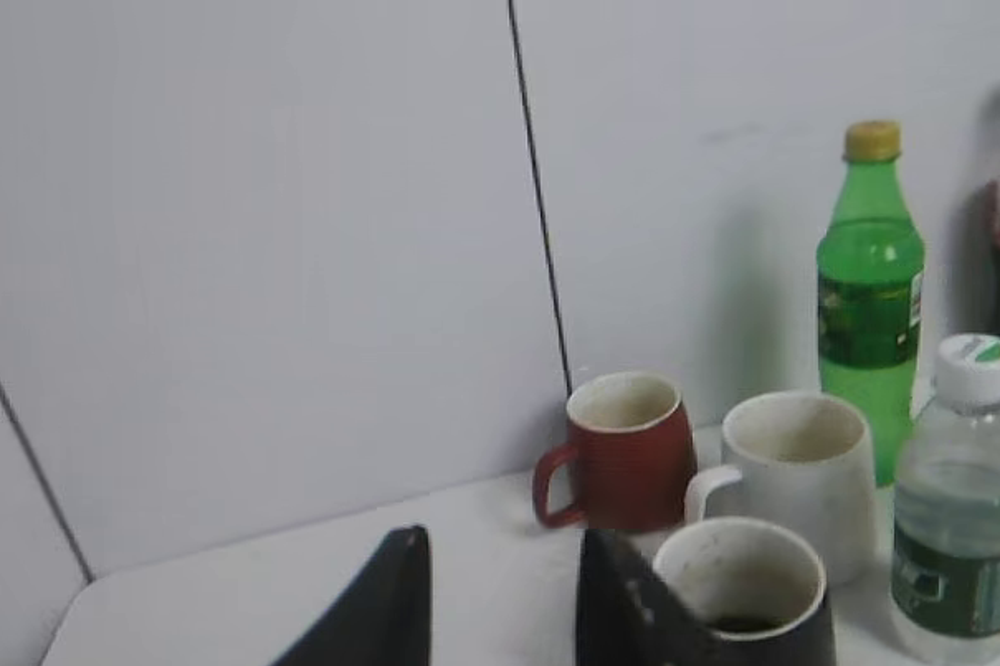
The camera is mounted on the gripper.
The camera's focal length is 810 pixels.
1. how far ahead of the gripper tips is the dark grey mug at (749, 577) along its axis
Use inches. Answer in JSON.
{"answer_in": 10.4}
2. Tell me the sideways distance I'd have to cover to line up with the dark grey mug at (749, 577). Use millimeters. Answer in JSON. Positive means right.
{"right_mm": 136}
